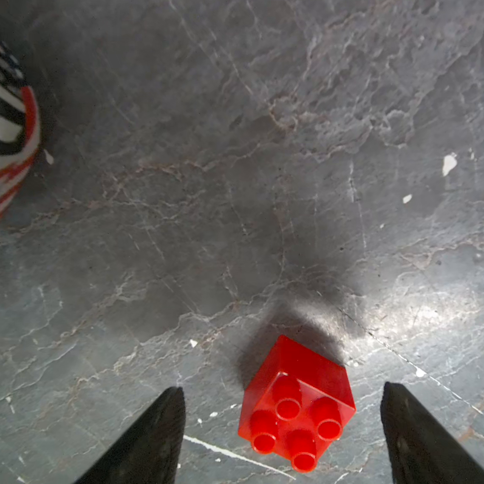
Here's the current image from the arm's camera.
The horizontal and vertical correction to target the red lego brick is 0.4 cm to the right and 0.1 cm up.
